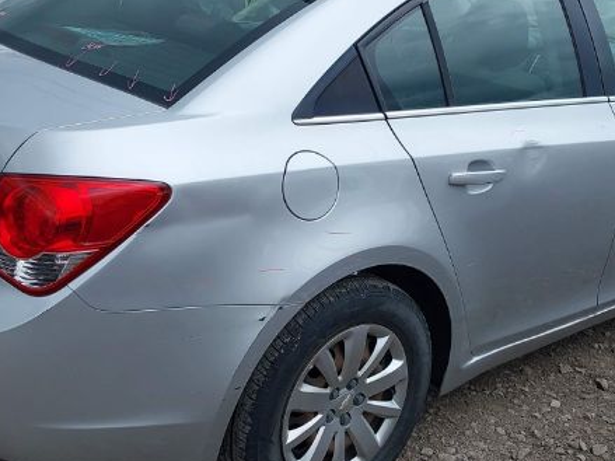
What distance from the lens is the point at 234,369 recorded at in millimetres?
2463

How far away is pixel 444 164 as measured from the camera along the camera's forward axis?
284 cm

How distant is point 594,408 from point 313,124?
170 centimetres

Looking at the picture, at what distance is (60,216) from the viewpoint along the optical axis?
87.8 inches

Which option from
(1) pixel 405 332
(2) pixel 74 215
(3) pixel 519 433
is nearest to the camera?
(2) pixel 74 215

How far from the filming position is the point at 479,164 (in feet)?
9.61

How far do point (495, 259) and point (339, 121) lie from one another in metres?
0.75

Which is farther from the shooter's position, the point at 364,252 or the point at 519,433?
the point at 519,433

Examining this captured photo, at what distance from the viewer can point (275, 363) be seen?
2535 millimetres

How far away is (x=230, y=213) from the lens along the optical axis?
2.38 m

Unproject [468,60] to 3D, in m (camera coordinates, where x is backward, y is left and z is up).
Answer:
(-3.09, -0.51, 0.54)

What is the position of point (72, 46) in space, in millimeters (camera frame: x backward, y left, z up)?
(-2907, 700, 547)

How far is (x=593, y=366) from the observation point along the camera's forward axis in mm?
3866

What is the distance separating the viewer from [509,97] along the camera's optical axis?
315 cm

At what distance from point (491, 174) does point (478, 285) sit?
0.35 m

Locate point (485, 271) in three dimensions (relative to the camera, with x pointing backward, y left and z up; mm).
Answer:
(-3041, -557, -127)

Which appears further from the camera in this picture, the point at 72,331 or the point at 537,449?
the point at 537,449

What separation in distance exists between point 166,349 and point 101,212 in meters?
0.37

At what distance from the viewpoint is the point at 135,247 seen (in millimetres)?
2279

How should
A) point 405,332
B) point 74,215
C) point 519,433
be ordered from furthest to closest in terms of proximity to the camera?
point 519,433, point 405,332, point 74,215

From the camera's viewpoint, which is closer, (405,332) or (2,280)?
(2,280)

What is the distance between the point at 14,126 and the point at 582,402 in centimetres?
231

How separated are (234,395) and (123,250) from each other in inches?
19.7
